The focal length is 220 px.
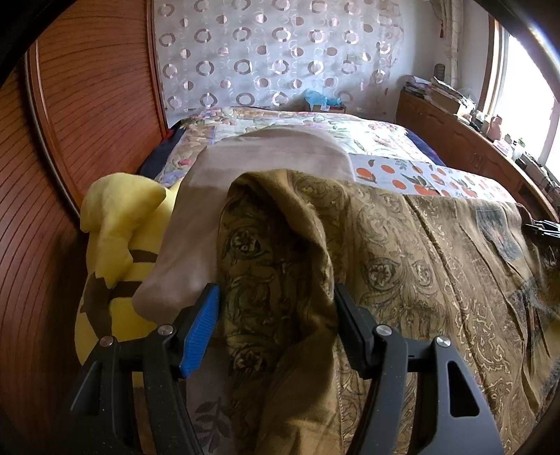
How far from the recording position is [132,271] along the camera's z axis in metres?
0.234

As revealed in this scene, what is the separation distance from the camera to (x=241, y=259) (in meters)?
0.119

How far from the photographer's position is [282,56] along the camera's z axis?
1319mm

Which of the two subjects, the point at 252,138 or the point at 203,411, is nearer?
the point at 203,411

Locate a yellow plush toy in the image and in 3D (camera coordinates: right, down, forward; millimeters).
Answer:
(119, 224), at (-209, -15, 240)

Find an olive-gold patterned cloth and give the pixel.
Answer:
(403, 266)

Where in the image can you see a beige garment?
(252, 168)

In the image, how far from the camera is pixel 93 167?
1.379ft

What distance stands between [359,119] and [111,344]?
1.461 m

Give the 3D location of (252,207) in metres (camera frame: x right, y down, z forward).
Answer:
(-0.012, -0.017, 0.128)

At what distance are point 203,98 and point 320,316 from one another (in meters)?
1.986

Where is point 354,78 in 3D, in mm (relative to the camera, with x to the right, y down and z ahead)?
(723, -1410, 1457)

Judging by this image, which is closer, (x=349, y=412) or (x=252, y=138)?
(x=349, y=412)

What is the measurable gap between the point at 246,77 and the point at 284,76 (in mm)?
322

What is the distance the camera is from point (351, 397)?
90 millimetres

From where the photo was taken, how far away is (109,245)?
220 millimetres

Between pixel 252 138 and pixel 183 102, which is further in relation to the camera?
pixel 183 102

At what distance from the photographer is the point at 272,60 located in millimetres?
1336

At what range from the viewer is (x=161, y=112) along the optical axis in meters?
0.811

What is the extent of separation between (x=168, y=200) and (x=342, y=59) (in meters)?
1.944
